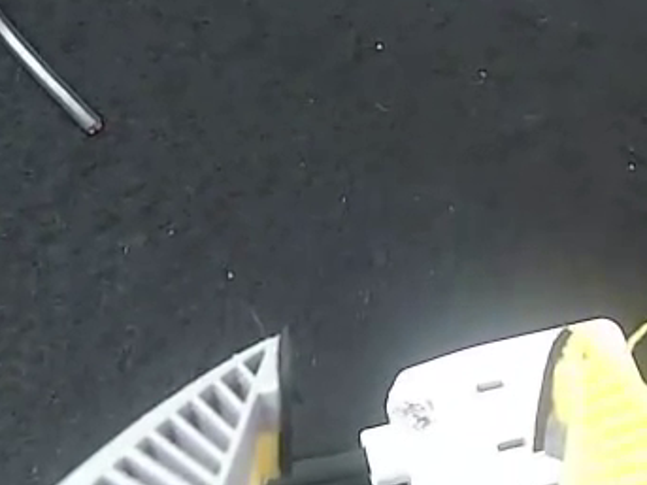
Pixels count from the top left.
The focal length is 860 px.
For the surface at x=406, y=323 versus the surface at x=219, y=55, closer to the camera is the surface at x=406, y=323.
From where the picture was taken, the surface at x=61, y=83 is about 22.2 centimetres away.
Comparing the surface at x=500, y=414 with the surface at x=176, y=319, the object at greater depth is the surface at x=176, y=319.
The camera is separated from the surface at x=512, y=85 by 23.0 centimetres.
